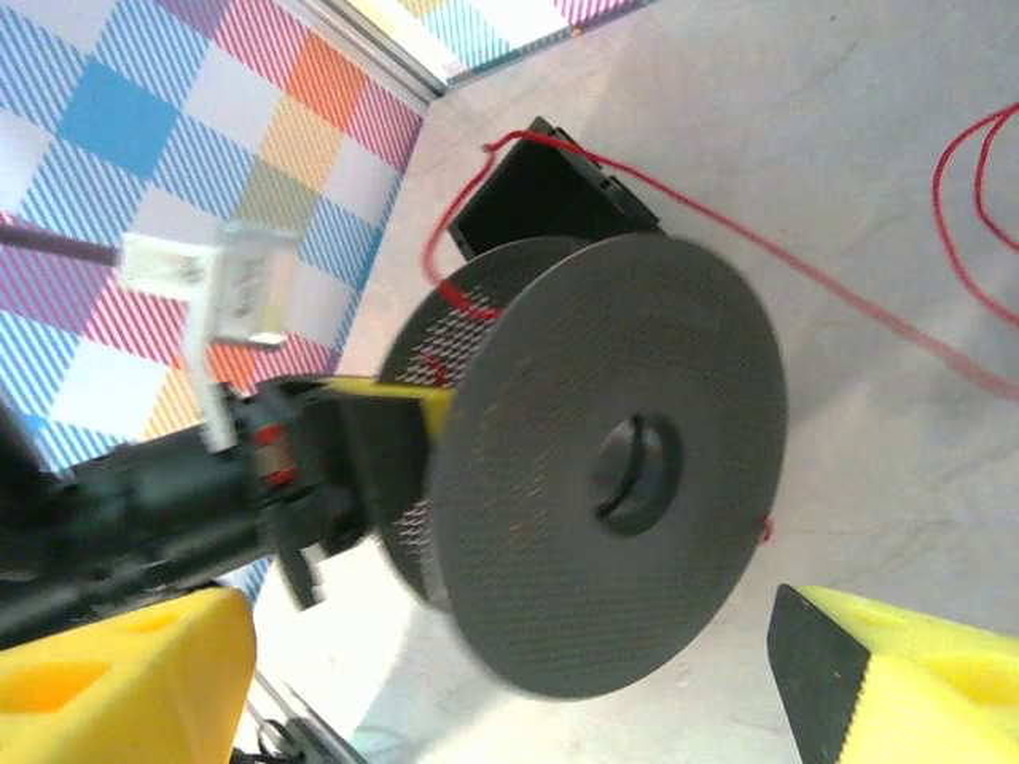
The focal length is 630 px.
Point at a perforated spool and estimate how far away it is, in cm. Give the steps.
Position in the image: (642, 325)
Edge pixels: (533, 690), (682, 243)
Apparent size = √((682 − 533)² + (690 − 243)²) = 471 px
True size ≈ 18.5 cm
Depth = focal length × true size / apparent size = 630 × 18.5 / 471 = 24.7 cm
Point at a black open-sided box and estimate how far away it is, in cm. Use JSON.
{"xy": [546, 190], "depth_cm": 53.4}
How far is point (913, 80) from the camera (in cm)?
37.7
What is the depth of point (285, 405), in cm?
22.1
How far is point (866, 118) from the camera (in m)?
0.389
